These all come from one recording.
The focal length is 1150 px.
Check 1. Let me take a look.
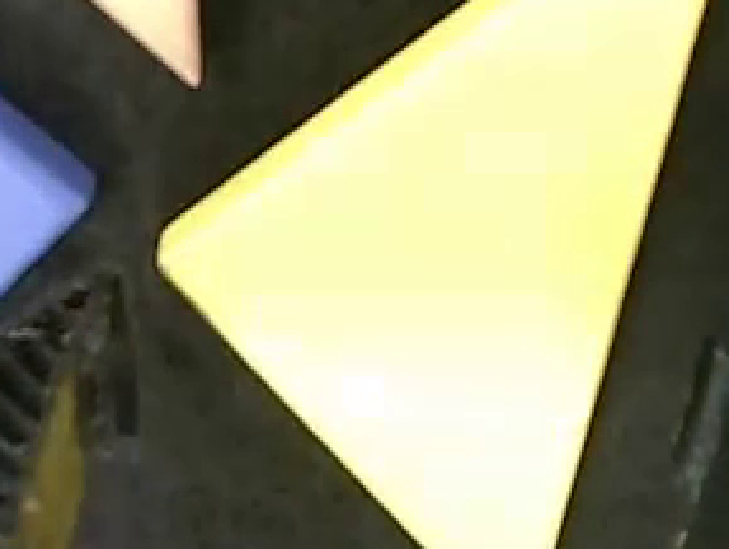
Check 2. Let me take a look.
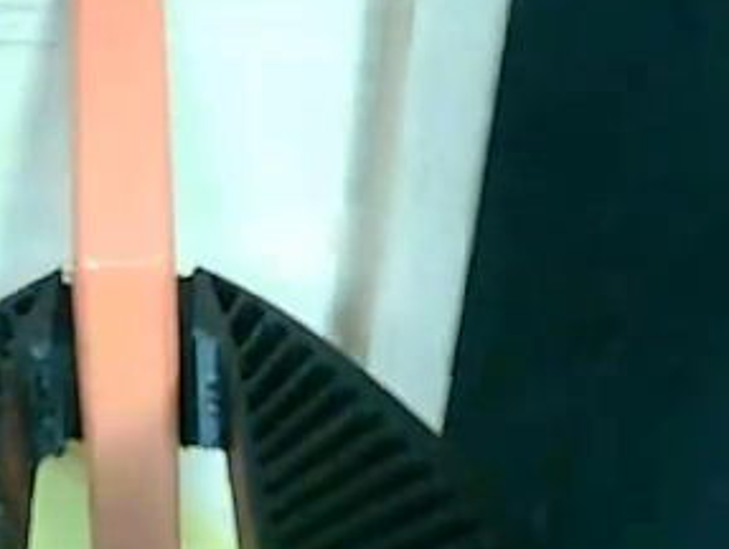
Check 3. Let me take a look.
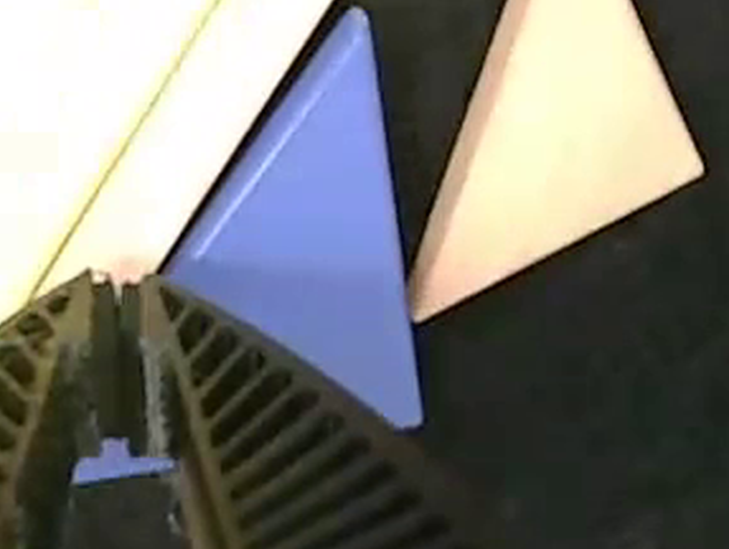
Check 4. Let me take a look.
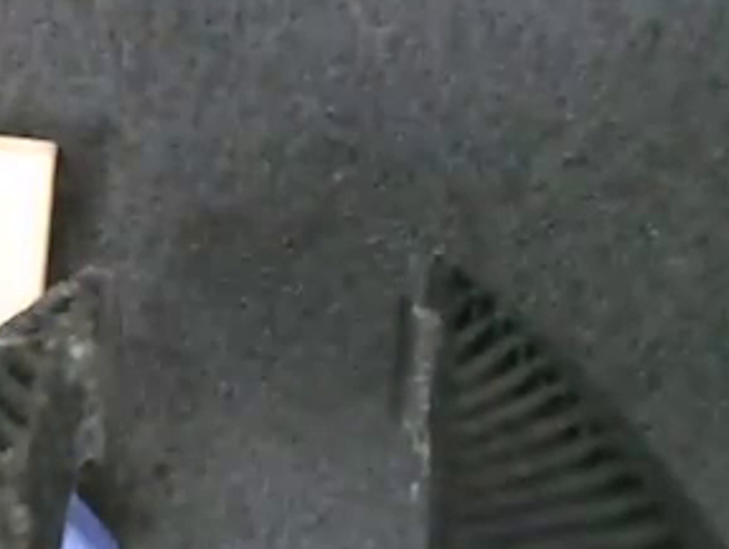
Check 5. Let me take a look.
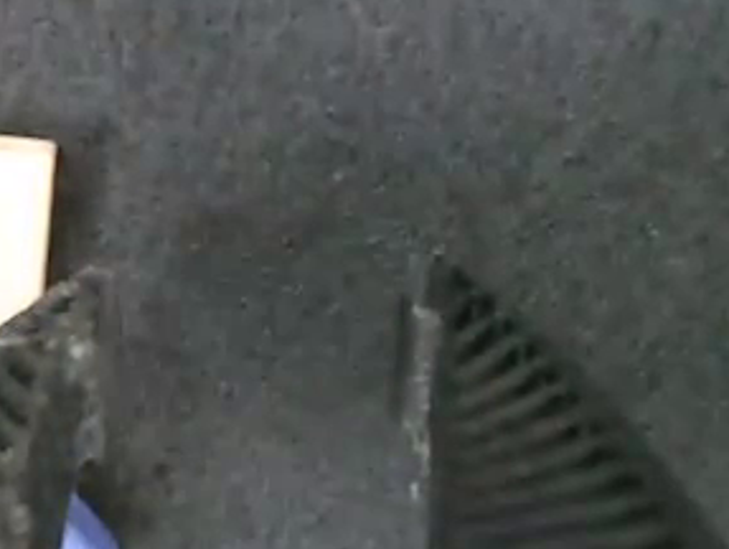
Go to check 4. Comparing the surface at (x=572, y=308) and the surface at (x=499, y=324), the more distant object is the surface at (x=572, y=308).
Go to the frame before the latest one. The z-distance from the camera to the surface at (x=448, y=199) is 136 mm.
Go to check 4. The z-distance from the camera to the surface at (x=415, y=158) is 133 mm.
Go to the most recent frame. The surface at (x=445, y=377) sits 108 mm from the camera.
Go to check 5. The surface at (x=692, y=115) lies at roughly 137 mm from the camera.
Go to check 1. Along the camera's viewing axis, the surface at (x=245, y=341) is 131 mm out.
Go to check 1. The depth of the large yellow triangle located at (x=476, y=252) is 128 mm.
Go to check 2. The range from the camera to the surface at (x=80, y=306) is 113 mm.
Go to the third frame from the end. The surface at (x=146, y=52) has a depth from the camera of 118 mm.
